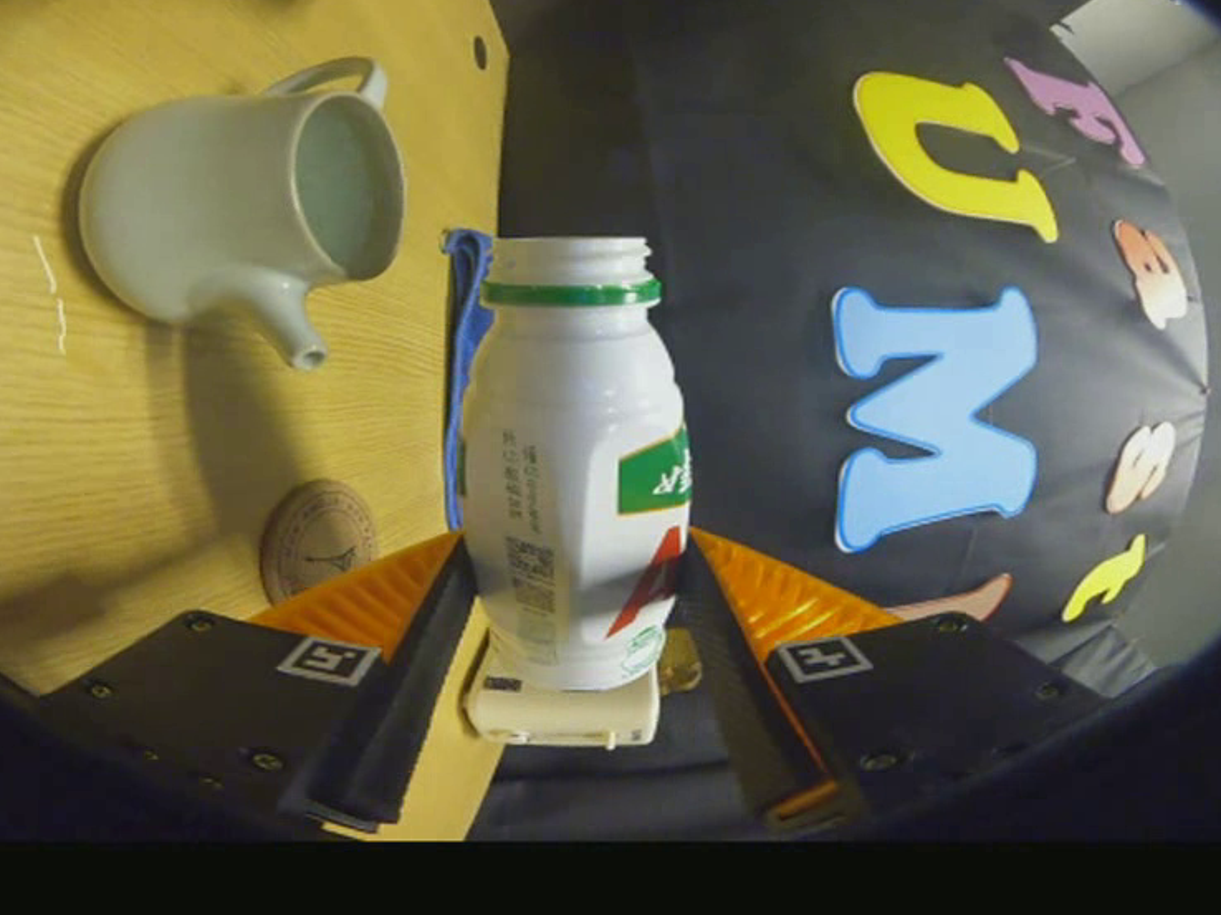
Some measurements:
Measured across, the bottle comes to 5.1 centimeters.
